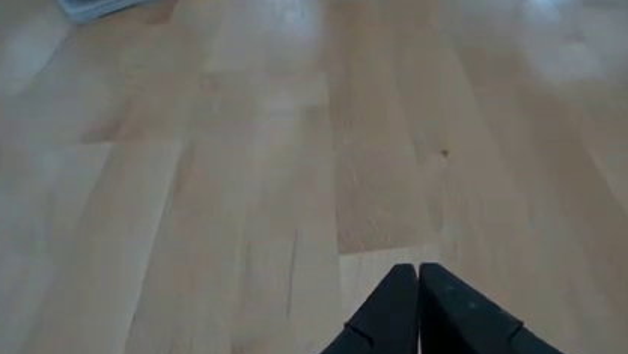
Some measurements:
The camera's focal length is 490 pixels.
The point at (124,131) appears at a camera distance of 0.32 meters.
Checking the point at (259,333) against the point at (83,247), the farther from the camera turns out to be the point at (83,247).
Relative to the camera, the point at (24,62) sits at a depth of 0.41 meters.
The distance from the point at (259,333) to the point at (416,139) is 0.13 meters.
Comparing the point at (67,353) with the point at (407,172), the object at greater depth is the point at (407,172).
